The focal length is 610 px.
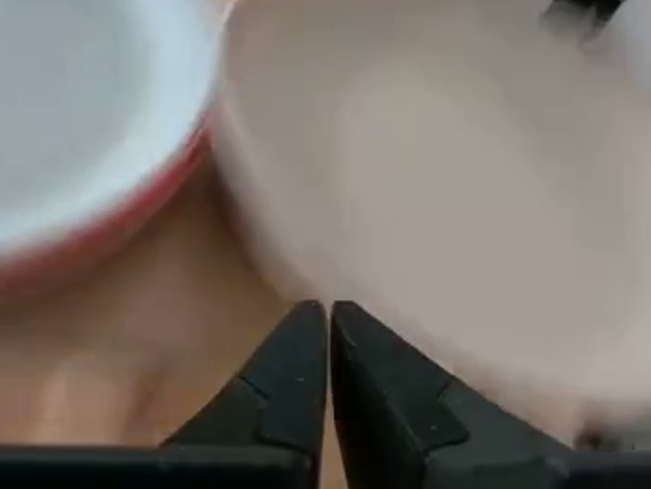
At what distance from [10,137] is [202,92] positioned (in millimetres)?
59

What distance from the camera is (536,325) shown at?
8.22 inches

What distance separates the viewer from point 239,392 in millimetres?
69

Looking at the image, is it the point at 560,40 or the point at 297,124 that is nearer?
the point at 297,124

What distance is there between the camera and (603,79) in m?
0.252

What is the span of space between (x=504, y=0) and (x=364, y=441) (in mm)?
224

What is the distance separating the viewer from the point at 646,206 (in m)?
0.239

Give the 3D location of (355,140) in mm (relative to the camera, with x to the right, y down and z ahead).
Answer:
(11, -39, 229)

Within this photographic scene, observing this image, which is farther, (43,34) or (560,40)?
(560,40)

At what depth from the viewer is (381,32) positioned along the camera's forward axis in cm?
24.6

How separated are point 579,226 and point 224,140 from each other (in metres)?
0.144

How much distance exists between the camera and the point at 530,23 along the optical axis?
256mm

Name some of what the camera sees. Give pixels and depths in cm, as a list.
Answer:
- red plate (51, 256): 14.7 cm
- cream plate (480, 181): 24.3 cm

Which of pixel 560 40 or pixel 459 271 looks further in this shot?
pixel 560 40

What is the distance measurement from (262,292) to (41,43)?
111mm

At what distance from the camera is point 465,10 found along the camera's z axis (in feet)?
0.831

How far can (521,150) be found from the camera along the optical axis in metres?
0.254

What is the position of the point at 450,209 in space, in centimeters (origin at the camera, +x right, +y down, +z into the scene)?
(4.6, -1.3, 23.0)
